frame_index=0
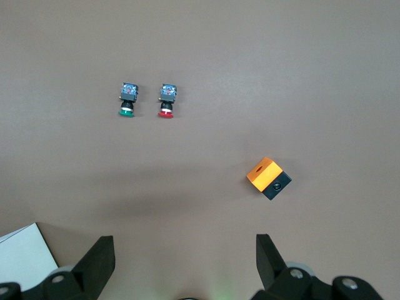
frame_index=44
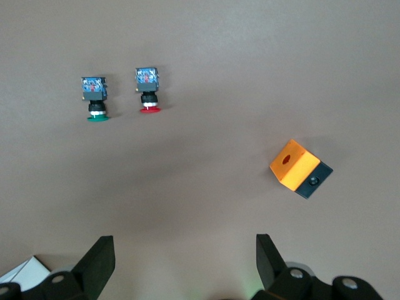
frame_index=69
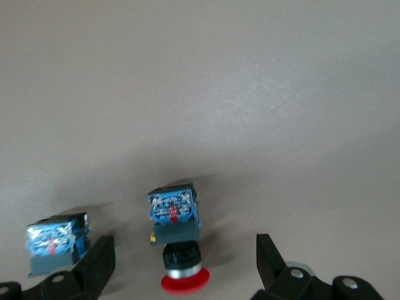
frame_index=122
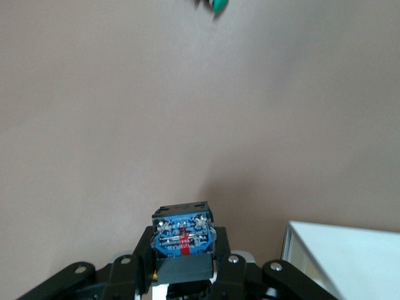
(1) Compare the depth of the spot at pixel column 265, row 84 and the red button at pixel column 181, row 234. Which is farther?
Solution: spot at pixel column 265, row 84
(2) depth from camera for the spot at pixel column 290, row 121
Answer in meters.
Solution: 0.421
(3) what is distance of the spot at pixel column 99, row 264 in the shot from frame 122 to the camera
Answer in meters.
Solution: 0.484
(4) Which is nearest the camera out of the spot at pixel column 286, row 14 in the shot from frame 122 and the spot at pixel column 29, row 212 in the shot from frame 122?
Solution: spot at pixel column 286, row 14 in the shot from frame 122
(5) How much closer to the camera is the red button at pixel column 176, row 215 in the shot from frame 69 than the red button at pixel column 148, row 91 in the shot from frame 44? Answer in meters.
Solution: 0.244
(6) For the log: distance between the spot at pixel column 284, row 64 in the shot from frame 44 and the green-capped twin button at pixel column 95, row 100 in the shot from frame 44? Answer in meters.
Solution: 0.346
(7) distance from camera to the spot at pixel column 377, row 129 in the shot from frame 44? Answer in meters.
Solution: 0.472
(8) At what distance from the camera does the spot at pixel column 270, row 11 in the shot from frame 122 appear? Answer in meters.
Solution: 0.388
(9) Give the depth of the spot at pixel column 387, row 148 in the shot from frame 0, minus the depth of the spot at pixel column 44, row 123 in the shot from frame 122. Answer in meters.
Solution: 0.197
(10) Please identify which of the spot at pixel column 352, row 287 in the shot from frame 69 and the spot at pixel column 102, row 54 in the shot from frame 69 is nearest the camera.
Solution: spot at pixel column 352, row 287 in the shot from frame 69
